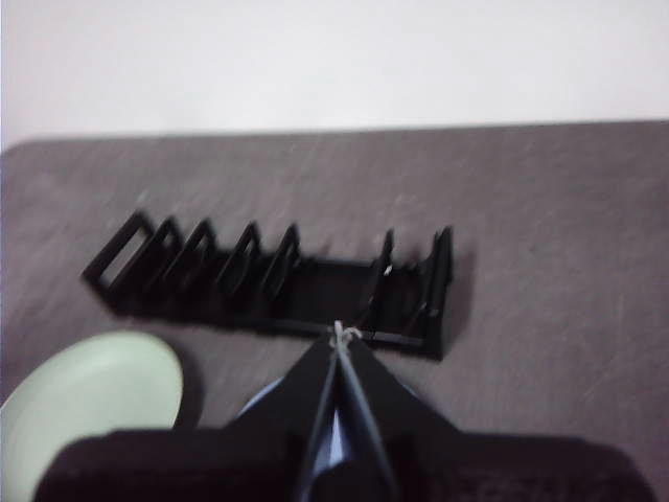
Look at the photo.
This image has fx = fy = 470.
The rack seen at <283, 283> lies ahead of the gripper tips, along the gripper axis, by 386 mm.
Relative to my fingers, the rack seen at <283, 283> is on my left.
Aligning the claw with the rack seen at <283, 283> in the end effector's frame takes 68 mm left and 166 mm down.
